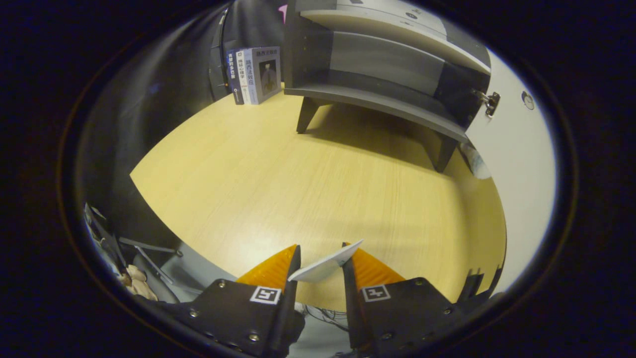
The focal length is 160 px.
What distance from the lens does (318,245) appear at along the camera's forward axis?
7.56 inches

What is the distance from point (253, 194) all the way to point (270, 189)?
0.028 meters

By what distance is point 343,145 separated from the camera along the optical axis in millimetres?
314

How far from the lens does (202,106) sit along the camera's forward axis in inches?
24.07

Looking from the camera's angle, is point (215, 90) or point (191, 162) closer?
point (191, 162)

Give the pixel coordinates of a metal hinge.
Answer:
(489, 102)

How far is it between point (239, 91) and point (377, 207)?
575mm

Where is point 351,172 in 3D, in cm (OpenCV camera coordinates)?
(5.0, -2.5, 27.1)

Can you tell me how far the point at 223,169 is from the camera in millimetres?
264

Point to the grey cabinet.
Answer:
(382,64)

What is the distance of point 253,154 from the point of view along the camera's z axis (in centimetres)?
29.1

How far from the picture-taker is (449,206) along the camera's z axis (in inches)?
9.22

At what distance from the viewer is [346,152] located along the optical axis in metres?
0.301

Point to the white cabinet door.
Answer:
(517,149)

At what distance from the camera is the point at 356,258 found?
11.4 cm

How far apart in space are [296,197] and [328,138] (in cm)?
16.8

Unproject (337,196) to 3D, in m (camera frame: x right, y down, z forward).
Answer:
(0.023, 0.018, 0.241)

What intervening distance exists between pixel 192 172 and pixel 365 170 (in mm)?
342

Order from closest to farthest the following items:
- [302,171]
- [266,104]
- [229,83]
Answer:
[302,171] < [266,104] < [229,83]

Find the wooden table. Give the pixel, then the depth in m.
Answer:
[298, 173], 0.265 m

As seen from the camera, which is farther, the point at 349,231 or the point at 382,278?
the point at 349,231
